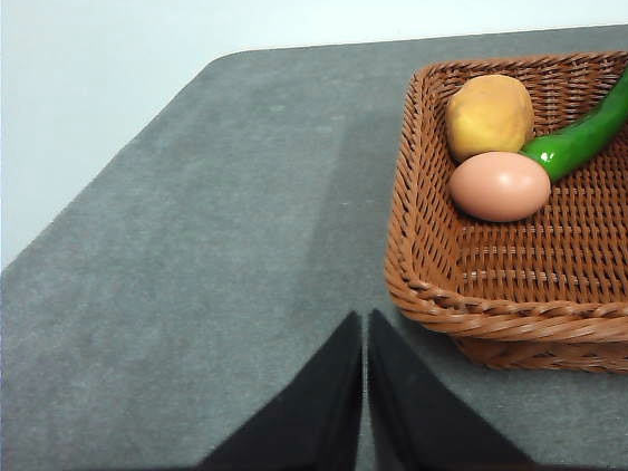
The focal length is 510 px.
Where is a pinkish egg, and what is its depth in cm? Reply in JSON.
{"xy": [501, 186], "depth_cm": 29.7}
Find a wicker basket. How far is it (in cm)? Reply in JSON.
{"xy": [424, 259], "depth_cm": 24.8}
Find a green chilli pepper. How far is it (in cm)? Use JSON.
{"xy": [591, 125], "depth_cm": 35.3}
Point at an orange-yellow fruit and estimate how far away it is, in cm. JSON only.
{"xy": [490, 117], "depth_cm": 33.8}
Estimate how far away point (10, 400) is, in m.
0.255
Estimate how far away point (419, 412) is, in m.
0.078
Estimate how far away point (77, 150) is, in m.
0.814
